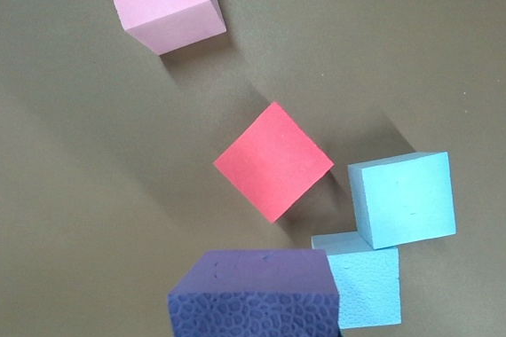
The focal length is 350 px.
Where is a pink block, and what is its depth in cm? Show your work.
Location: (273, 163)
Edges: (242, 193), (303, 133)
Span in the image = √((303 − 242)² + (193 − 133)²) = 86 px
True span ≈ 5.9 cm
Distance = focal length × true span ÷ span in the image = 350 × 5.9 ÷ 86 = 24.0 cm
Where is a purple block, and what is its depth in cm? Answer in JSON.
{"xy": [254, 312], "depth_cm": 12.4}
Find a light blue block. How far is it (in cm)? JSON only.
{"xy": [401, 194], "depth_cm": 24.3}
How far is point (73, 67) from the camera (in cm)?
28.9
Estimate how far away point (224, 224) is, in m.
0.310
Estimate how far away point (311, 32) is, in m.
0.280
